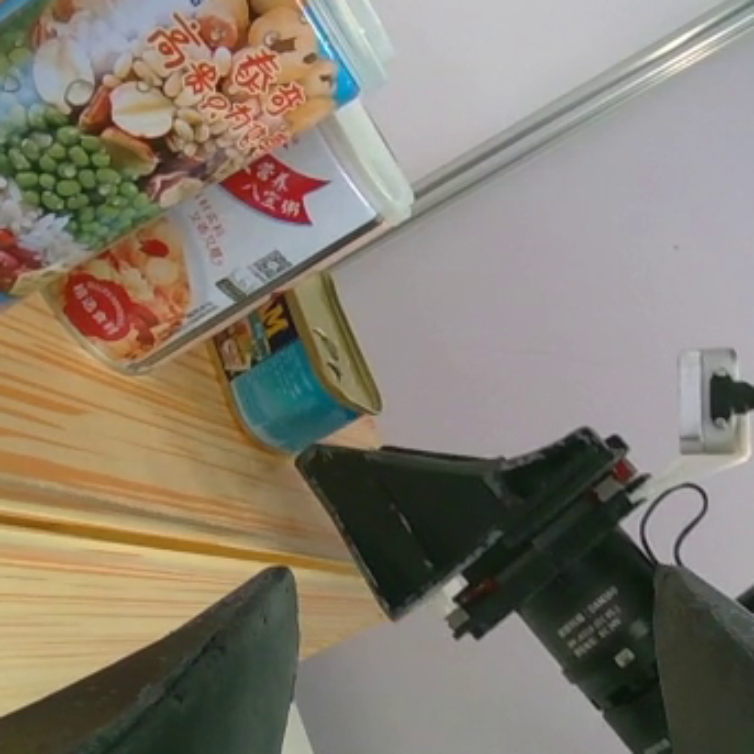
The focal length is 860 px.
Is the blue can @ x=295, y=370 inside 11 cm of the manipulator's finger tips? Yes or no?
No.
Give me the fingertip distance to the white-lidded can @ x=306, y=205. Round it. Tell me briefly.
About 18 cm straight-line.
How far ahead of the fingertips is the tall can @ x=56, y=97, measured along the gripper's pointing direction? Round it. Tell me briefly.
10 cm ahead.
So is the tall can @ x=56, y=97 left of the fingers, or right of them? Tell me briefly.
Should be left.
